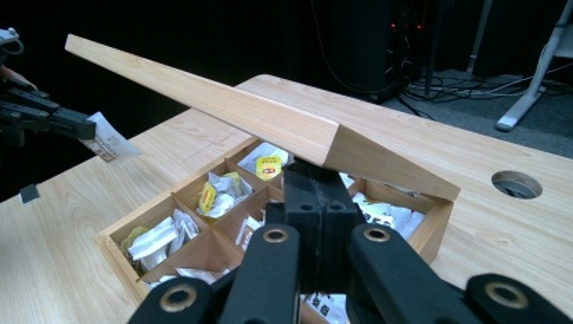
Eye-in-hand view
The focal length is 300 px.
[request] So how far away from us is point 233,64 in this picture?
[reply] ~130.1cm.
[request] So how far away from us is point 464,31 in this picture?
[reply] ~202.4cm.
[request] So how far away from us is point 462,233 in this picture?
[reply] ~31.7cm.
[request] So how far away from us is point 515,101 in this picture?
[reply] ~176.7cm.
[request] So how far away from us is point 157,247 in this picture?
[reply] ~25.7cm.
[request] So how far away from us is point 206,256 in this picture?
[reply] ~27.0cm.
